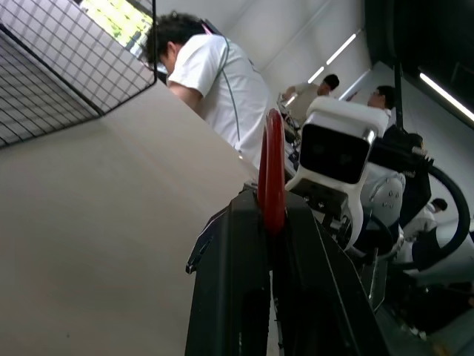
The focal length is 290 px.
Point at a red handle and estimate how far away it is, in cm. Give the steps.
Location: (270, 193)
Edge pixels: (270, 110), (271, 234)
Size in the image = √((271 − 270)² + (234 − 110)²) = 124 px
True size ≈ 3.3 cm
Distance from the camera = focal length × true size ÷ size in the image = 290 × 3.3 ÷ 124 = 7.7 cm
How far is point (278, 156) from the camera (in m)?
0.073
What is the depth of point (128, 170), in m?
0.299
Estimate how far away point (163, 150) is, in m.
0.389
